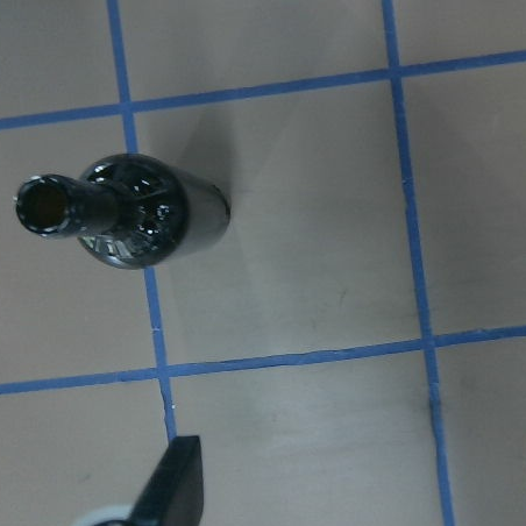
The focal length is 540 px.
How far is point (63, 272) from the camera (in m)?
0.49
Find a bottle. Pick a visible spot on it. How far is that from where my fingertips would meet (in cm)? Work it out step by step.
Where the fingertips would meet: at (362, 446), depth ~ 16.0 cm
Bottle: at (133, 210), depth ~ 30.1 cm
Forward = object depth - fingertip depth = 30.1 - 16.0 = 14.1 cm
Right of the fingertips ~ -11.8 cm
Down from the fingertips ~ -8.1 cm
Straight-line distance = sqrt(forward**2 + right**2 + down**2) = sqrt(14.1**2 + (-11.8)**2 + (-8.1)**2) = 20.1 cm
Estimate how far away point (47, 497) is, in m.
0.50
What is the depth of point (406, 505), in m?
0.49
